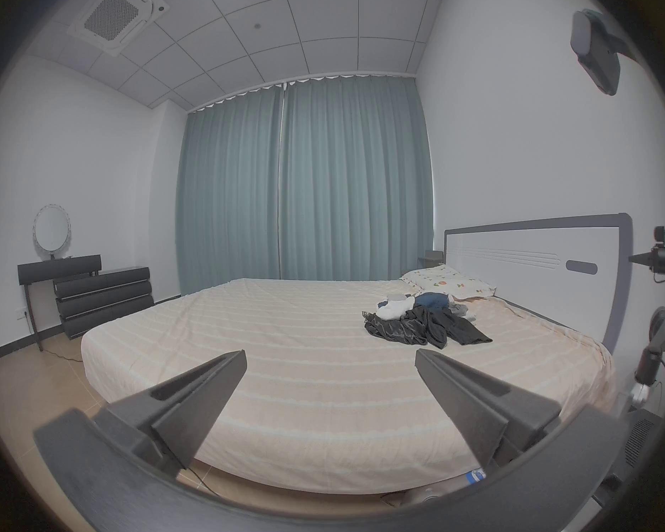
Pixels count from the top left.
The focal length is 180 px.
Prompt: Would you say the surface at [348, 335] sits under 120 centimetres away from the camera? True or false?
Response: true

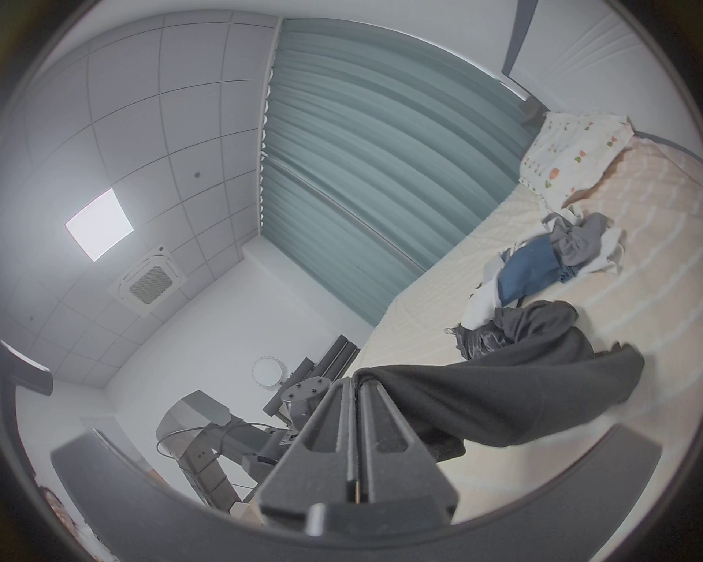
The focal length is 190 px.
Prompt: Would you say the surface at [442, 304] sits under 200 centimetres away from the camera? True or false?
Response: true

